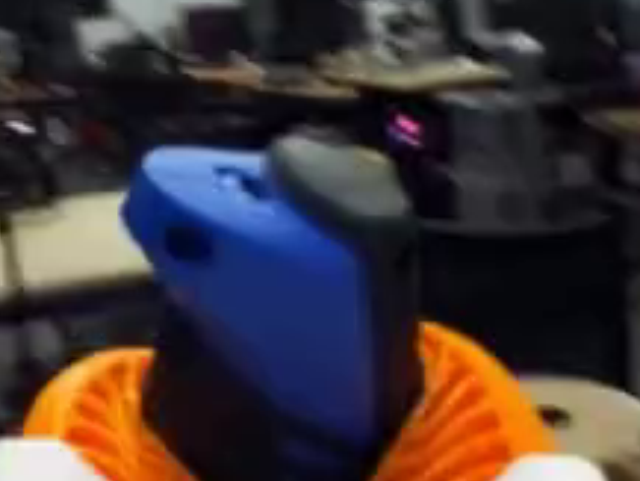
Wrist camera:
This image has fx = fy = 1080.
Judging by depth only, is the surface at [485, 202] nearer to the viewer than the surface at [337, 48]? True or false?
True.
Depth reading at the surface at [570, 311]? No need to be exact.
7 ft.
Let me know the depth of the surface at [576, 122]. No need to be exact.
16 ft.
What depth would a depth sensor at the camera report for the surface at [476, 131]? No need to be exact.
15 ft.
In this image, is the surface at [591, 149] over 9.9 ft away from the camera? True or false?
True.
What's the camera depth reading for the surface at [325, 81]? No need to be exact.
18 ft.
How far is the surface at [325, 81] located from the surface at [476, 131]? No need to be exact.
4 ft.
